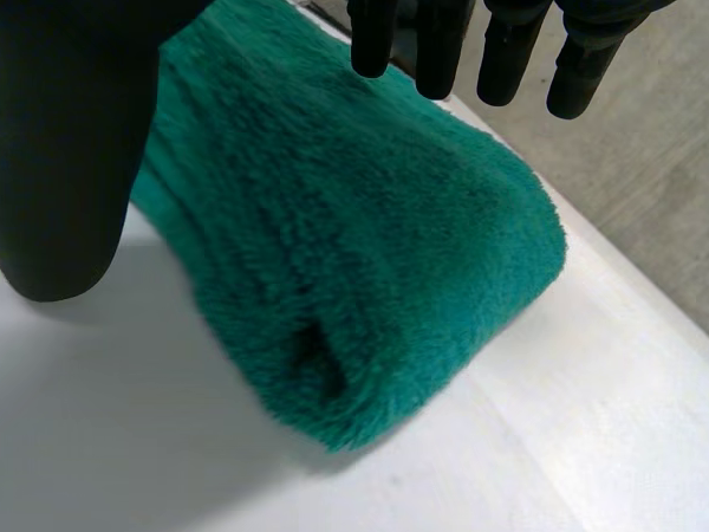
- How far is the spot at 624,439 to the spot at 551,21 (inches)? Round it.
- Roughly 26 in.
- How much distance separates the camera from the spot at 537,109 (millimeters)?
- Estimated at 693 mm.
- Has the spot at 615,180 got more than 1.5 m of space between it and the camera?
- No.
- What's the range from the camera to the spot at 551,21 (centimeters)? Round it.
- Looks like 68 cm.
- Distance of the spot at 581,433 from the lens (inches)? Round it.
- Maybe 7 in.
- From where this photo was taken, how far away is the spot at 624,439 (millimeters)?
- 209 mm from the camera.
